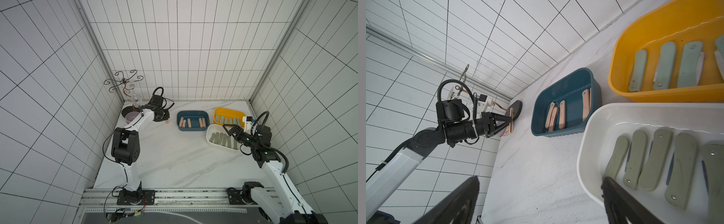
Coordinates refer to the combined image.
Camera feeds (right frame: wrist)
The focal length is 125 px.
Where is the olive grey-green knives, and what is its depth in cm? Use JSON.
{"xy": [656, 158], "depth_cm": 20.5}
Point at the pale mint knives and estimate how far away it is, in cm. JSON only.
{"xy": [666, 65], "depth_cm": 23.6}
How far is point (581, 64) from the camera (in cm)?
45.1
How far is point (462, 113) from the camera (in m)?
0.410
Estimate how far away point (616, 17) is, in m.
0.411
